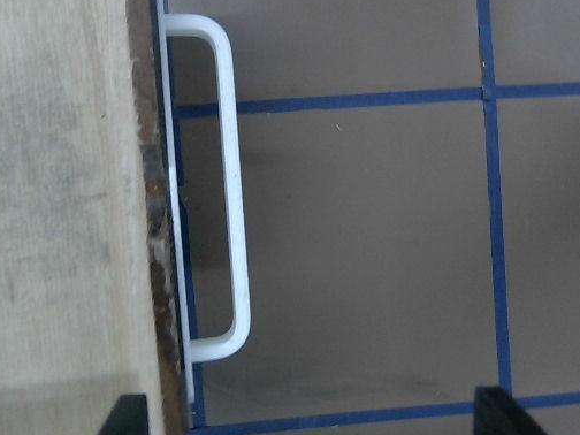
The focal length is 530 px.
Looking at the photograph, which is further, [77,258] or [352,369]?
[352,369]

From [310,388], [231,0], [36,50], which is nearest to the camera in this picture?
[36,50]

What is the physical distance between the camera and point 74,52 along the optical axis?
0.270 m

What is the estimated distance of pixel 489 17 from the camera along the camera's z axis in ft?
1.314

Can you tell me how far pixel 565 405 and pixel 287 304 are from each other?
0.233m

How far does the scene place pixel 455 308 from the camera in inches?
16.30

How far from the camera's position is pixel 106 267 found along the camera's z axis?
0.925 feet

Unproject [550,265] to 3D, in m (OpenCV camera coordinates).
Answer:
(0.199, 0.037, 0.418)

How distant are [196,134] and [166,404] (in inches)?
8.44

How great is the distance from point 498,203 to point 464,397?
152 mm

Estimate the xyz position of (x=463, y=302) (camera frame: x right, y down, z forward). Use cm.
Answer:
(13.2, 6.4, 41.4)

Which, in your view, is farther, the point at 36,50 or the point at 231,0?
the point at 231,0

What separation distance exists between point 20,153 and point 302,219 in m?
0.200

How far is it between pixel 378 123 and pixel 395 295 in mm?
130

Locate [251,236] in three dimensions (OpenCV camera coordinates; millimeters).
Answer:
(-29, 14, 396)

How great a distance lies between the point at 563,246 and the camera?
0.418 meters

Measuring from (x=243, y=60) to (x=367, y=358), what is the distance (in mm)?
241

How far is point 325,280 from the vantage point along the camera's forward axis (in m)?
0.403

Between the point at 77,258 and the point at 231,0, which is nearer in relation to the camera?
the point at 77,258

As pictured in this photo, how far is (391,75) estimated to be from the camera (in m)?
0.397

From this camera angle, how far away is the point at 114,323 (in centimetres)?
28.5

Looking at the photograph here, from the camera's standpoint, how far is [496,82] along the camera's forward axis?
1.327ft

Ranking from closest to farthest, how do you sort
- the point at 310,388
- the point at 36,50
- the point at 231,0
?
the point at 36,50 < the point at 231,0 < the point at 310,388
